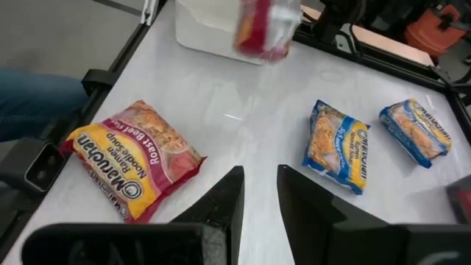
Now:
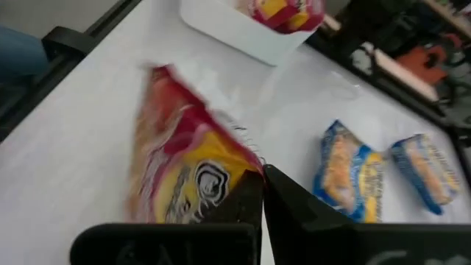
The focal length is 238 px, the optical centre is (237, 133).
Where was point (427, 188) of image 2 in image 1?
[416, 146]
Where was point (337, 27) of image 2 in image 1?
[317, 16]
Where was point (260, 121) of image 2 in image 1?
[254, 112]
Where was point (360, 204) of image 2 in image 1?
[345, 165]
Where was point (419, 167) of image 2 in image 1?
[406, 128]
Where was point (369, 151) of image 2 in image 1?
[353, 121]
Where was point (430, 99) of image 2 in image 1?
[424, 65]
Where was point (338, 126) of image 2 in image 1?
[320, 105]
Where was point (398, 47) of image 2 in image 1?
[407, 14]
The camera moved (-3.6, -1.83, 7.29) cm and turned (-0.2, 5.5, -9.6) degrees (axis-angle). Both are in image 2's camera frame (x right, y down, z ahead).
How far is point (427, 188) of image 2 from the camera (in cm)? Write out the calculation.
In image 1: (416, 146)
Lens distortion: small
Corrected for the turn = (416, 146) rotated by (0.2, -5.5, 9.6) degrees = (378, 170)
Disparity in x = 378 - 427 = -49 px
Pixels from centre = 378 - 237 = 141 px
Depth = (focal length · move right - pixels from centre · move ahead) / disparity = (238 · (-3.6) - 141 · 7.29) / (-49) = (-856.8 - 1027.89) / (-49) = -1884.69 / (-49) = 38.5 cm
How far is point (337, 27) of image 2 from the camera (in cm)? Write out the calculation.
In image 1: (317, 16)
Lens distortion: small
Corrected for the turn = (317, 16) rotated by (0.2, -5.5, 9.6) degrees = (310, 31)
Disparity in x = 310 - 337 = -27 px
Pixels from centre = 310 - 237 = 73 px
Depth = (focal length · move right - pixels from centre · move ahead) / disparity = (238 · (-3.6) - 73 · 7.29) / (-27) = (-856.8 - 532.17) / (-27) = -1388.97 / (-27) = 51.4 cm
